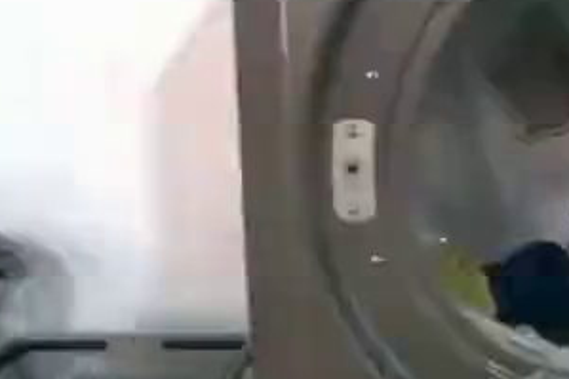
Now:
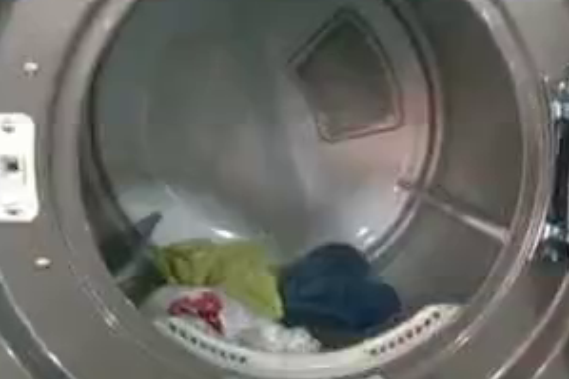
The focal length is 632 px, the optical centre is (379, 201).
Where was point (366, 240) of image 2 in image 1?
[564, 238]
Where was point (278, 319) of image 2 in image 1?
[494, 316]
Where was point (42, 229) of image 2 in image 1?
[377, 228]
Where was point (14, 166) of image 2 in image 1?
[354, 169]
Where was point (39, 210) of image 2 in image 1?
[375, 209]
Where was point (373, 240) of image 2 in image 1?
out of view
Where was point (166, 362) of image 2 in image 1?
[482, 357]
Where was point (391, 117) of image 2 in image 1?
out of view
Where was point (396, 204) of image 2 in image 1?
out of view
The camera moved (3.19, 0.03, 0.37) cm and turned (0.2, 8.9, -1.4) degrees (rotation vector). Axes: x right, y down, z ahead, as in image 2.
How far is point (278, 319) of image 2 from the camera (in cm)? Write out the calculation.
In image 1: (494, 316)
Lens distortion: small
Corrected for the turn = (494, 316) rotated by (-0.2, -8.9, 1.4) degrees = (392, 318)
Parallax in x = 392 - 278 = 114 px
Pixels from centre = 392 - 379 = 13 px
Depth = (focal length × move right - pixels from centre × move ahead) / parallax = (632 × 3.19 - 13 × 0.37) / 114 = (2016.08 - 4.81) / 114 = 2011.27 / 114 = 17.6 cm
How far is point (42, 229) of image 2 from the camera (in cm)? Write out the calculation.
In image 1: (377, 228)
Lens distortion: small
Corrected for the turn = (377, 228) rotated by (-0.2, -8.9, 1.4) degrees = (277, 229)
Parallax in x = 277 - 42 = 235 px
Pixels from centre = 277 - 379 = -102 px
Depth = (focal length × move right - pixels from centre × move ahead) / parallax = (632 × 3.19 - (-102) × 0.37) / 235 = (2016.08 - (-37.74)) / 235 = 2053.82 / 235 = 8.7 cm
